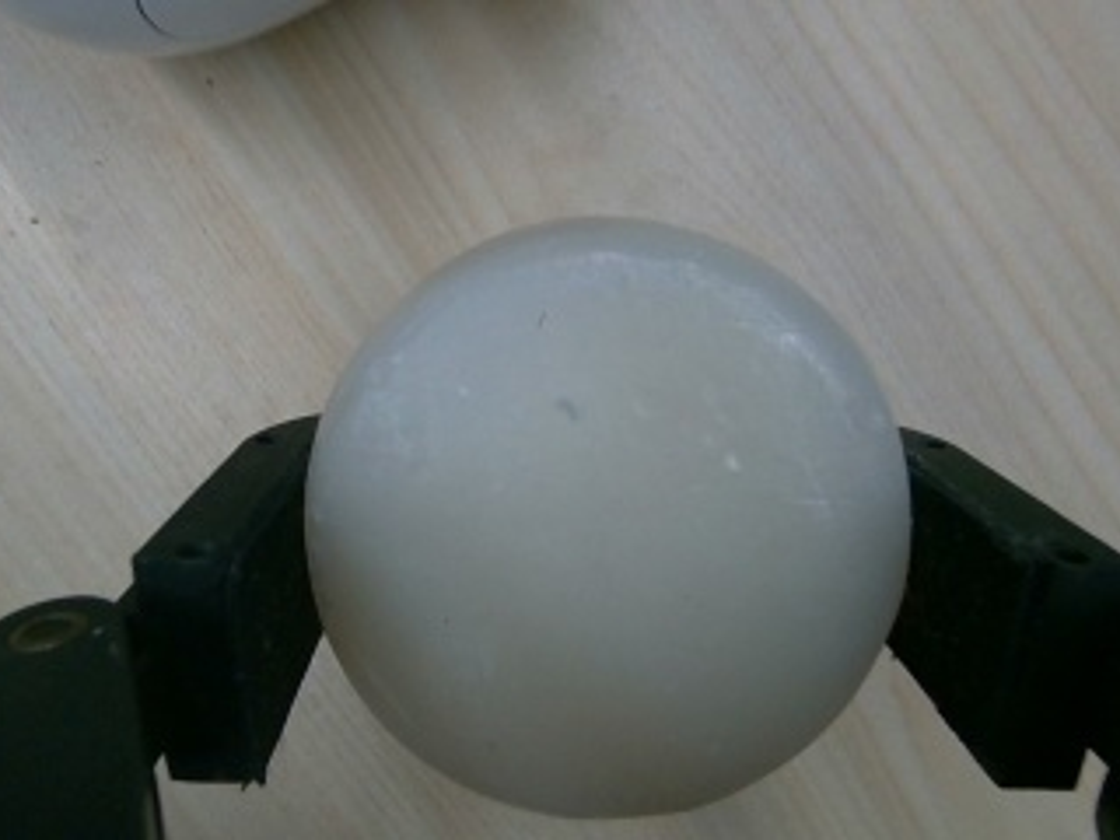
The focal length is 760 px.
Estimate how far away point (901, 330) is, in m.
0.156
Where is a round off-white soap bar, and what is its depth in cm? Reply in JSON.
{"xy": [610, 512], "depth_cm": 7.2}
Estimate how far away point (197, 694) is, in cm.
6.8
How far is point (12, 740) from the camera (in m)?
0.053
